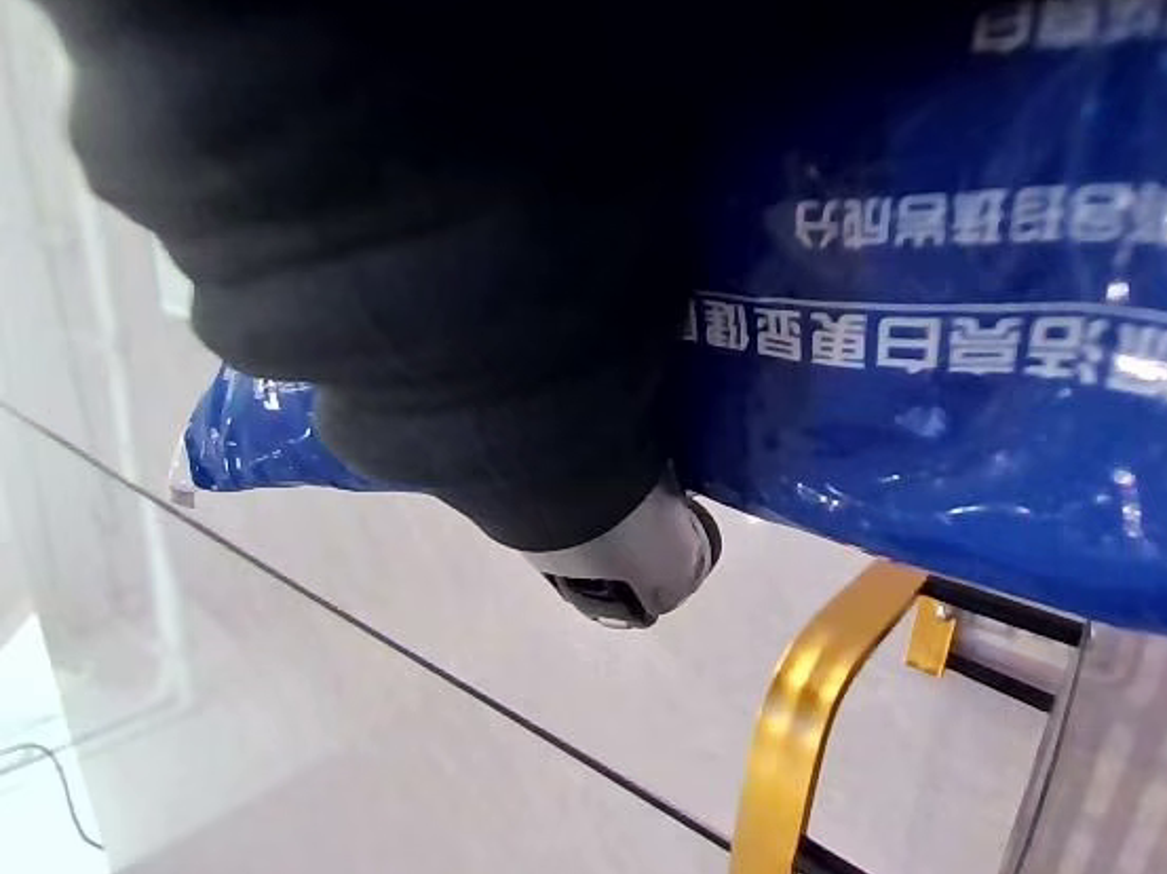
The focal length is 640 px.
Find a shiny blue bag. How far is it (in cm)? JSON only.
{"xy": [1020, 324], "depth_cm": 5.7}
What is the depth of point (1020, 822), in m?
0.208
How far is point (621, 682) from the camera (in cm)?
31.1
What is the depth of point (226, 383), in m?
0.122
